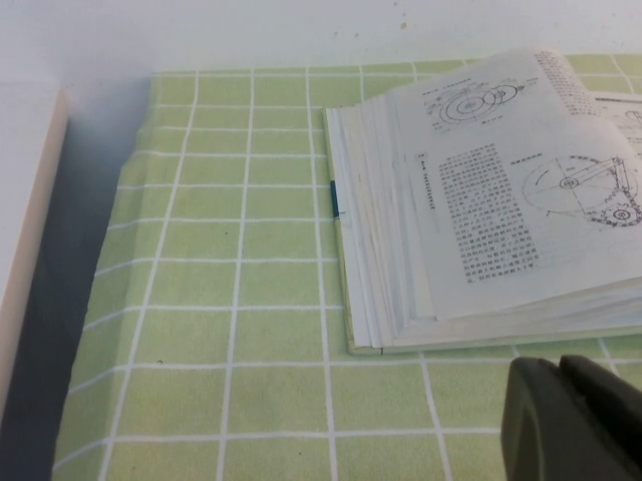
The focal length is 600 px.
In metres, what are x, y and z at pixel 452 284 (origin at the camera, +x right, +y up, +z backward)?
(0.079, -0.021, -0.355)

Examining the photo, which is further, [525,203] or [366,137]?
[366,137]

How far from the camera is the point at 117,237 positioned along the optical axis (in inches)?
15.94

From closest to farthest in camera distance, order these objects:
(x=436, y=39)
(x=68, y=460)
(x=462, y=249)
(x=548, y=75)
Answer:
(x=68, y=460)
(x=462, y=249)
(x=548, y=75)
(x=436, y=39)

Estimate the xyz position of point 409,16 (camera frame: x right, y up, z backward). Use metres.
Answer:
(0.087, 0.219, -0.572)

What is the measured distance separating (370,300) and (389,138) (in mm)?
174

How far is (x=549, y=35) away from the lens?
1.979 ft

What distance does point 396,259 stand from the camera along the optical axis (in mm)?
387

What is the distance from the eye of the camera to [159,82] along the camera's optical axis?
1.851 ft

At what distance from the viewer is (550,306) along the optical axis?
1.075ft

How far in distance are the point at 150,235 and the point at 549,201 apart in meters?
0.25

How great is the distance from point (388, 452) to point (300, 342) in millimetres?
78

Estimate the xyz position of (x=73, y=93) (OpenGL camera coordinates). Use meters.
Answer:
(-0.229, 0.147, -0.576)

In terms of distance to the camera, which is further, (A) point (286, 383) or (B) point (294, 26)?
(B) point (294, 26)

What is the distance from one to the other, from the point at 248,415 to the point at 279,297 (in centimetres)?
8.3

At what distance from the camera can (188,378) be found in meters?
0.32

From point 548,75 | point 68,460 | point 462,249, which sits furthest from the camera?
point 548,75

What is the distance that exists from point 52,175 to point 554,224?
0.36 metres

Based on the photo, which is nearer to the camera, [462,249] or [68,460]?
[68,460]

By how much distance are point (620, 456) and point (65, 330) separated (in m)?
0.74

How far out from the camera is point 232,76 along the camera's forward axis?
0.58m

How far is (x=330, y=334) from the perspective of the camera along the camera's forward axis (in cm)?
34.5

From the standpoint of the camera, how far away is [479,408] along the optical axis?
12.22 inches
